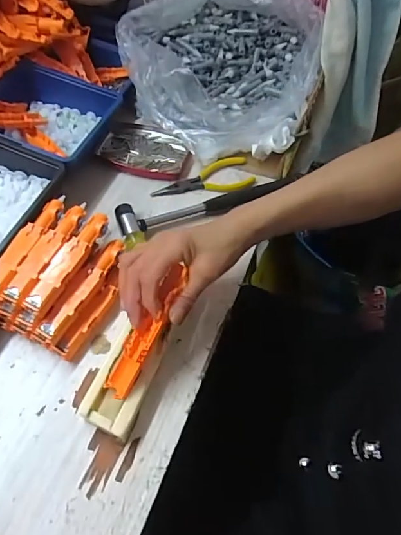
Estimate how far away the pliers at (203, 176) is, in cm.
49.8
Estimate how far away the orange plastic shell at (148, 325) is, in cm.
34.2
